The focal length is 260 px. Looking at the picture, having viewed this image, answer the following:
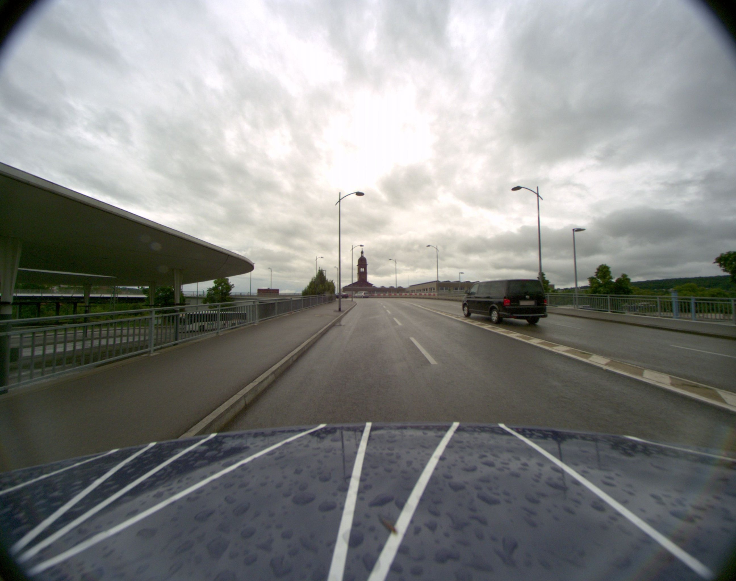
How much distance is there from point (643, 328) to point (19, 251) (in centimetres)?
2609

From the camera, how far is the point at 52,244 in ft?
37.3

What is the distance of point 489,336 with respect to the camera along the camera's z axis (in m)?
8.65

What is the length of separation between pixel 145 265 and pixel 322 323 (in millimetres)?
14575

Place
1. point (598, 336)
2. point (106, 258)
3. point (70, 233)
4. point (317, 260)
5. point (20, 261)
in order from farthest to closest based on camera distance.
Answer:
point (317, 260) → point (106, 258) → point (20, 261) → point (70, 233) → point (598, 336)

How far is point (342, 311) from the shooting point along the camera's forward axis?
19.0 m

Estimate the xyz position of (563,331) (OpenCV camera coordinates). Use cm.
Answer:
(750, 146, 998)

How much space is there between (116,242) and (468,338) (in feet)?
51.8

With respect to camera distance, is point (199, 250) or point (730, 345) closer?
point (730, 345)

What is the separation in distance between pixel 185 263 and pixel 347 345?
15.3m

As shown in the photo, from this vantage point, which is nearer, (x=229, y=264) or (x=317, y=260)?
(x=229, y=264)

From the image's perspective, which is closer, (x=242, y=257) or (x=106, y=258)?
(x=106, y=258)

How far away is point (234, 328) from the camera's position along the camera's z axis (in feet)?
29.9

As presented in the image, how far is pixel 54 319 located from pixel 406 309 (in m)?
116

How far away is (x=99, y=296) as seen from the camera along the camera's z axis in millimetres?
61710

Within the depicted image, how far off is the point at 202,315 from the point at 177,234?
8450 millimetres

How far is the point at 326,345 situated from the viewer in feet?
26.2

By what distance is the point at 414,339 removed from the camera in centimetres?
842

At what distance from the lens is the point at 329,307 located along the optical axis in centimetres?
2204

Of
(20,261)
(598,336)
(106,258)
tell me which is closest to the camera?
(598,336)

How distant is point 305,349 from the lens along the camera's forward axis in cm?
692

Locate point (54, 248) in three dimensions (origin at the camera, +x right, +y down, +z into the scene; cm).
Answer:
(-1481, -212, 1214)

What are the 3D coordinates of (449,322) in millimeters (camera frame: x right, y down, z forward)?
(3753, 1364, 12121)
